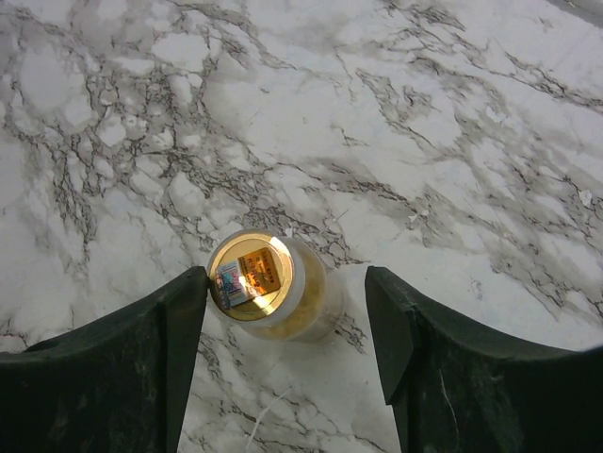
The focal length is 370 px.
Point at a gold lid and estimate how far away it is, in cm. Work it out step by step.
Position in the image: (248, 243)
Opposite edges: (250, 230), (250, 320)
Apparent span = 320 − 230 = 90 px
Real span ≈ 3.5 cm
Depth = focal length × real span ÷ apparent span = 370 × 3.5 ÷ 90 = 14.4 cm
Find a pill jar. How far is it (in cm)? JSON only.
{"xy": [273, 287], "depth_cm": 14.1}
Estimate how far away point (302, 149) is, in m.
0.281
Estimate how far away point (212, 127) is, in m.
0.295
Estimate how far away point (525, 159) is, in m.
0.265
